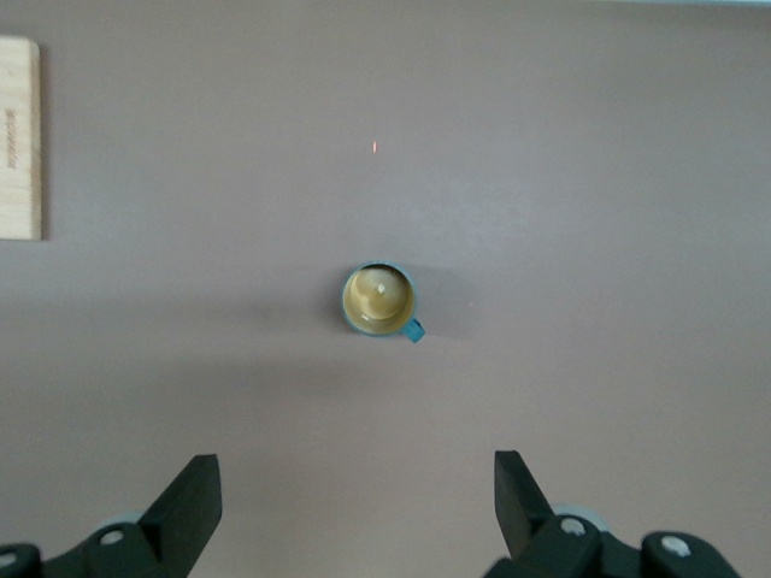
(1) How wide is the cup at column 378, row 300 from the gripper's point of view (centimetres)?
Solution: Roughly 9.1 cm.
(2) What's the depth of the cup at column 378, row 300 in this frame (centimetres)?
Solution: Roughly 59.0 cm.
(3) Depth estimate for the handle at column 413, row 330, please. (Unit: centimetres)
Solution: Roughly 57.3 cm.
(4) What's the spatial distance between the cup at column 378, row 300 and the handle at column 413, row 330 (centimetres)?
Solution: Roughly 5.9 cm.
